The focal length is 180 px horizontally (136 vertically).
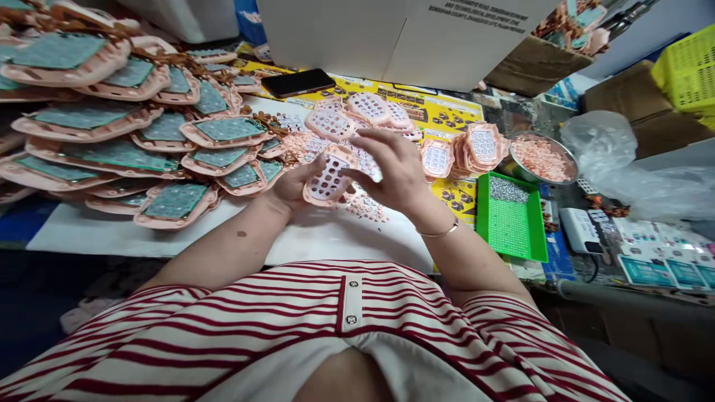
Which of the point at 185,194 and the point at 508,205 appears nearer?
the point at 185,194

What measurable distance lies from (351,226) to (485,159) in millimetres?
319

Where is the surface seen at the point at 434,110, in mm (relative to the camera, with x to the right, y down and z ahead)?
(210, -345, 519)

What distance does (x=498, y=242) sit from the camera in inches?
15.52

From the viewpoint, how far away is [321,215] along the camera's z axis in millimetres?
332

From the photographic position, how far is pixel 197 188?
269 mm

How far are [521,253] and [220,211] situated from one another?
2.016ft

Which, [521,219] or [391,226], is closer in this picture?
[391,226]

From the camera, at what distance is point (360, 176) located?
209 mm

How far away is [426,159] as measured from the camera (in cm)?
37.2

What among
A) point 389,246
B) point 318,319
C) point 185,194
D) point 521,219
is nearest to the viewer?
point 318,319

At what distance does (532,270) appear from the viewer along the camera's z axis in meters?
0.407

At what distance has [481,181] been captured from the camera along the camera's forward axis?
437mm

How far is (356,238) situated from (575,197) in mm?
704

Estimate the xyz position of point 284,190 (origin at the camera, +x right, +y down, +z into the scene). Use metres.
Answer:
(-0.100, -0.018, 0.233)

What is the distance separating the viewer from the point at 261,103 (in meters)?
0.397

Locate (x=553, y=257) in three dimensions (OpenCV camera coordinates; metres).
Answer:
(0.463, 0.180, 0.436)

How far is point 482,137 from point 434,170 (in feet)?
0.435

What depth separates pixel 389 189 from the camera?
0.633ft

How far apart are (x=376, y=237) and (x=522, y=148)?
503 millimetres

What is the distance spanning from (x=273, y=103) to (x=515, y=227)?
670 millimetres

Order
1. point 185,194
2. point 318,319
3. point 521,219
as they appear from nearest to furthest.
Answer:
point 318,319 < point 185,194 < point 521,219

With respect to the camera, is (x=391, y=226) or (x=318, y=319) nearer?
(x=318, y=319)
